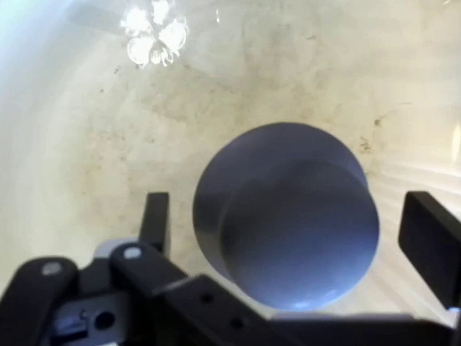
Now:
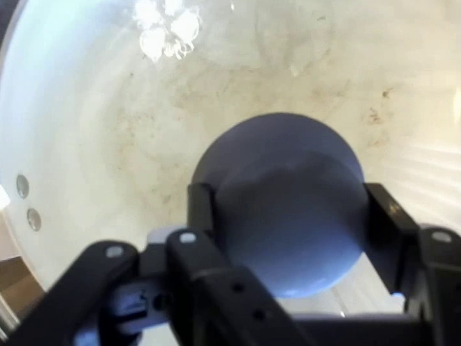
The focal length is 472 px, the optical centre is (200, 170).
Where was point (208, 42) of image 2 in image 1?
[194, 54]
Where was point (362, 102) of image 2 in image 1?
[351, 125]
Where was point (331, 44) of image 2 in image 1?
[321, 64]
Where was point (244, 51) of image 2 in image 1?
[230, 68]
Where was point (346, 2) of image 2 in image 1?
[338, 21]
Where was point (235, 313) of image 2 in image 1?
on the gripper
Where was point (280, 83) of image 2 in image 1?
[267, 102]
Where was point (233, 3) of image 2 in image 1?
[219, 17]
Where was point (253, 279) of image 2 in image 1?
on the gripper
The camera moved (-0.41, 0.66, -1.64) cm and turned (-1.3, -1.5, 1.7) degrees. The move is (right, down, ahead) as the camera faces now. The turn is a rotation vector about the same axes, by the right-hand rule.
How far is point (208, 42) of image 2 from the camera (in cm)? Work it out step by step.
Same point in image 1: (194, 54)
Lens distortion: small
With the camera's turn undone = (194, 54) rotated by (1.3, 1.5, -1.7) degrees = (203, 43)
Shift in x = 203 - 208 = -5 px, too small to triangulate
Depth ≈ 27.5 cm
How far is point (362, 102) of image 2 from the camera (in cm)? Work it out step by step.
Same point in image 1: (351, 125)
Lens distortion: small
With the camera's turn undone = (351, 125) rotated by (1.3, 1.5, -1.7) degrees = (364, 109)
Shift in y = 109 - 102 = 7 px, too small to triangulate
Depth ≈ 28.7 cm
